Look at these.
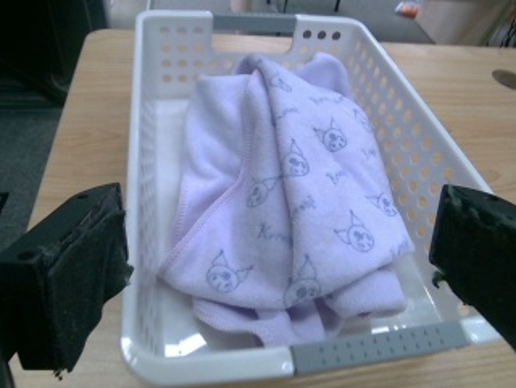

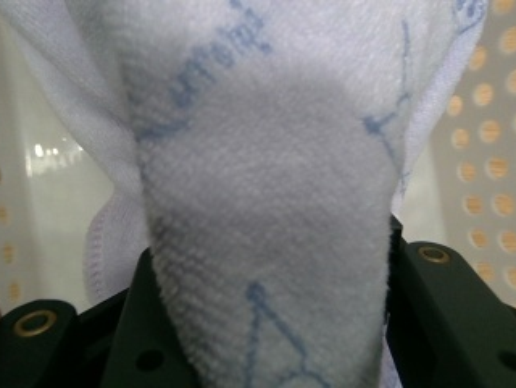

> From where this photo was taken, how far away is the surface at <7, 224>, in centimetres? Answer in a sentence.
The distance between the lens and the surface at <7, 224> is 13.4 centimeters.
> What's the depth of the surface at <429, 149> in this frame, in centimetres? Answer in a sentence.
The surface at <429, 149> lies at roughly 17.5 centimeters from the camera.
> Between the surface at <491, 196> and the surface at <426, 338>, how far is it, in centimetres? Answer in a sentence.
Going straight from the surface at <426, 338> to the surface at <491, 196> covers 11.1 centimeters.
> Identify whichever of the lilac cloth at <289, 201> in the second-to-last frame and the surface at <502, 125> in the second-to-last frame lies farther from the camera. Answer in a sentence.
Between the lilac cloth at <289, 201> in the second-to-last frame and the surface at <502, 125> in the second-to-last frame, the greater distance from the camera belongs to the surface at <502, 125> in the second-to-last frame.
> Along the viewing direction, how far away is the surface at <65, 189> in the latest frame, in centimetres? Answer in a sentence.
The distance between the camera and the surface at <65, 189> in the latest frame comes out to 15.0 centimeters.
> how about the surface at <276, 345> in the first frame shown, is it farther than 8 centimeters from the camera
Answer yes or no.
yes
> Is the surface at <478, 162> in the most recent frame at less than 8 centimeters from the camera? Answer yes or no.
no
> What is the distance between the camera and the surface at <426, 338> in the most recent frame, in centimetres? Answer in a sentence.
By my estimate, the surface at <426, 338> in the most recent frame is 6.3 centimeters from the camera.
